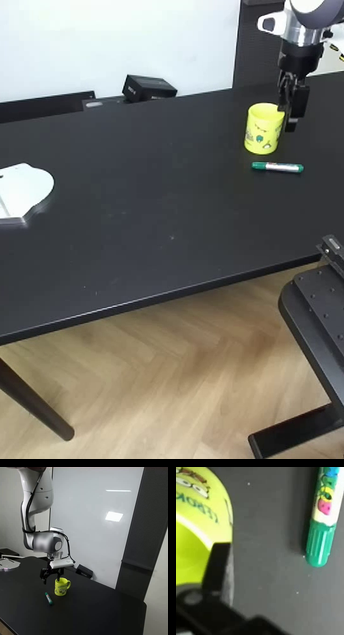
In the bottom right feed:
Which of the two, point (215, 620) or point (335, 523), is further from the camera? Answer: Point (335, 523) is farther.
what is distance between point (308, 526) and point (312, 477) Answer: That's roughly 35 mm.
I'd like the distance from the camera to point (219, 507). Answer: 230 mm or so.
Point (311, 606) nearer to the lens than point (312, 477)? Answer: no
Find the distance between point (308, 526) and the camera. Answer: It's about 285 mm away.
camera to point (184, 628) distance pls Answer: Close to 112 mm.
